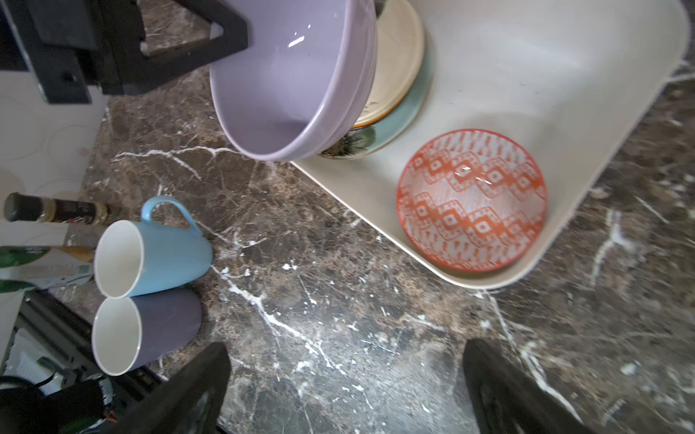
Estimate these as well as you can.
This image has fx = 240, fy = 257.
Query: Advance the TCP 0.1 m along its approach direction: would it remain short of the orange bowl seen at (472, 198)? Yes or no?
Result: yes
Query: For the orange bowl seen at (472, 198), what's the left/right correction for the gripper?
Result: right 0.133 m
